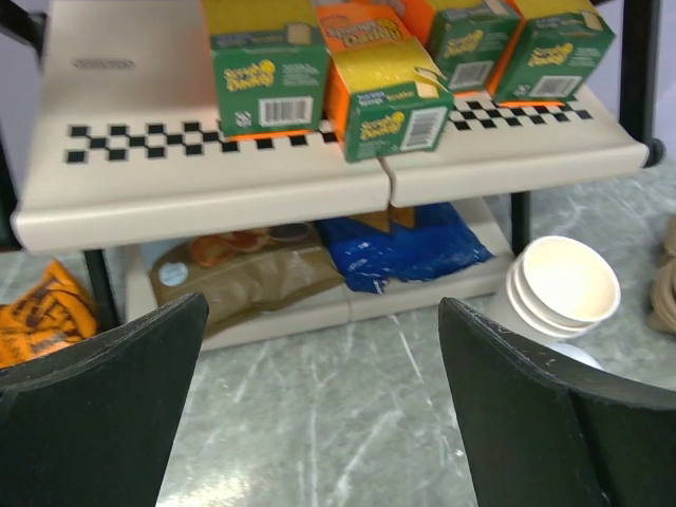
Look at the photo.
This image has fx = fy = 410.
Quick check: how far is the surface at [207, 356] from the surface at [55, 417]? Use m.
The Euclidean distance from the surface at [207, 356] to the surface at [55, 417] measures 0.383 m.
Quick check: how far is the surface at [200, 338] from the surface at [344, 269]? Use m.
The Euclidean distance from the surface at [200, 338] to the surface at [344, 269] measures 0.317 m.
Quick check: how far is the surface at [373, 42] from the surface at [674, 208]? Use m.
The Euclidean distance from the surface at [373, 42] to the surface at [674, 208] measures 0.627 m.
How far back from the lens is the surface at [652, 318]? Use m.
The camera is separated from the surface at [652, 318] by 0.514 m.
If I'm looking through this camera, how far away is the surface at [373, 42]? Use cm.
In camera coordinates, the surface at [373, 42] has a depth of 29.4 cm.
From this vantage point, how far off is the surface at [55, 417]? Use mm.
The distance between the lens and the surface at [55, 417] is 72 mm.
